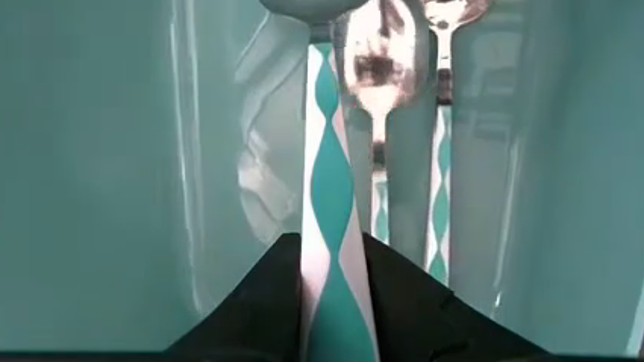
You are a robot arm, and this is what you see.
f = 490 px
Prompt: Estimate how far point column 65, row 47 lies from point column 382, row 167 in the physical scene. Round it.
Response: Close to 13cm.

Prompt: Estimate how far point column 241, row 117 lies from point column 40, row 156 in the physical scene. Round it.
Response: Close to 8cm.

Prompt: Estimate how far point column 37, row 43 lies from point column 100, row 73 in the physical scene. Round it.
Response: Close to 3cm.

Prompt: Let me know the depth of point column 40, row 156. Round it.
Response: I'd say 15cm.

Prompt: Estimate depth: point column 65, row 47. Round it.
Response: 15cm from the camera.

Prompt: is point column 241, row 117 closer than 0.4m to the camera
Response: Yes.

